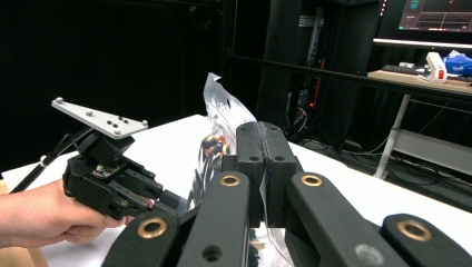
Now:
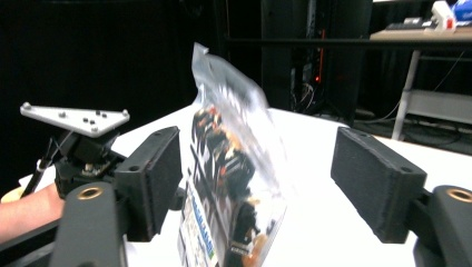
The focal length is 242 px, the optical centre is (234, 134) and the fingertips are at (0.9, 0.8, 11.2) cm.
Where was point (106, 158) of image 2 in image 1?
[116, 163]
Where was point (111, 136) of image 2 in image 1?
[129, 142]
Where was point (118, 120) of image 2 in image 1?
[138, 128]
